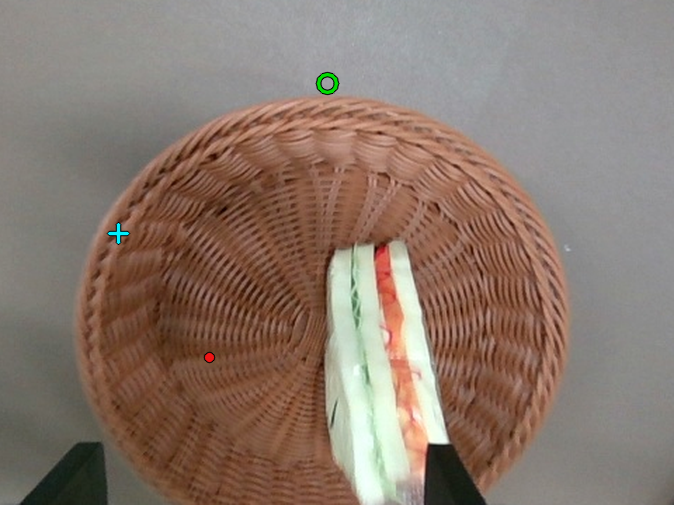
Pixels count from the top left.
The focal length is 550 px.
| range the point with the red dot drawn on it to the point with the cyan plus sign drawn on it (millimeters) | 111 |
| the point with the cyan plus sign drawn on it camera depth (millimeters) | 299 |
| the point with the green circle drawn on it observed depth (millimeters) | 334 |
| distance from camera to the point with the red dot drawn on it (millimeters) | 365 |
